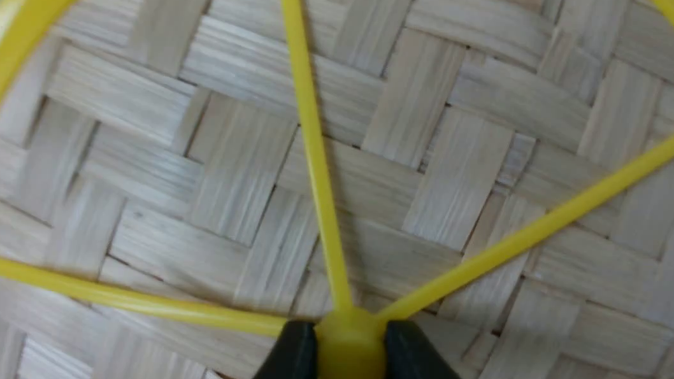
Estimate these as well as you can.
the spot at pixel x=347, y=344 → the spot at pixel x=226, y=127 length (metres):
0.057
the spot at pixel x=87, y=160 → the spot at pixel x=247, y=330 length (metres):
0.055
the spot at pixel x=255, y=262 → the spot at pixel x=192, y=52 length (metres):
0.050
depth of the spot at pixel x=226, y=127 (metres):
0.132
